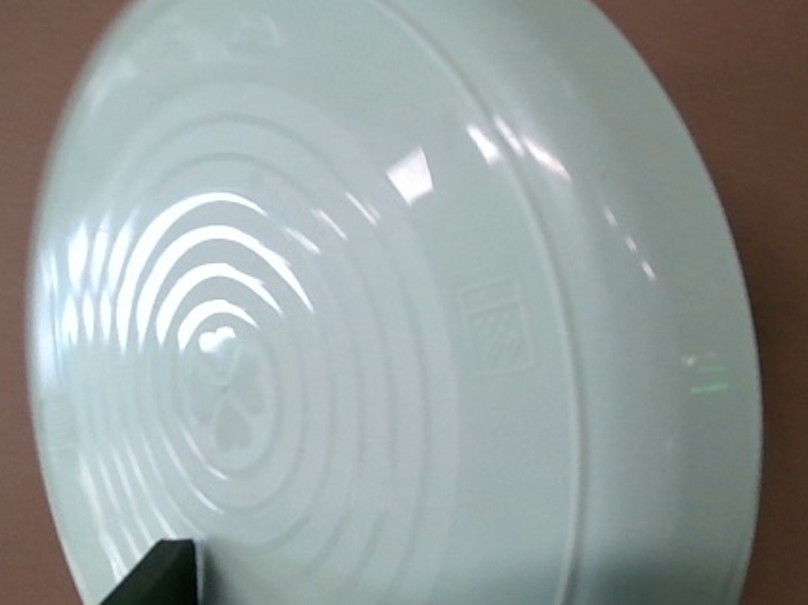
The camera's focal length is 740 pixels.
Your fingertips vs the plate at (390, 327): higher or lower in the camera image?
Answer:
lower
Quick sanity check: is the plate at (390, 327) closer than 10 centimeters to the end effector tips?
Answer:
yep
